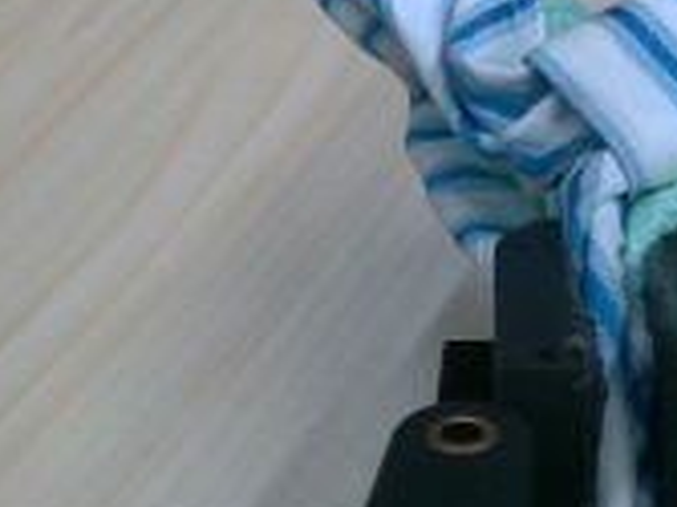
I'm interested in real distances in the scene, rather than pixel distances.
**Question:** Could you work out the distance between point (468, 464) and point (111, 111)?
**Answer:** approx. 0.213 m

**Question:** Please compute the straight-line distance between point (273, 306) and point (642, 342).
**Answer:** approx. 0.140 m

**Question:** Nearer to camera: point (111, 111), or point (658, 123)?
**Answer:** point (658, 123)

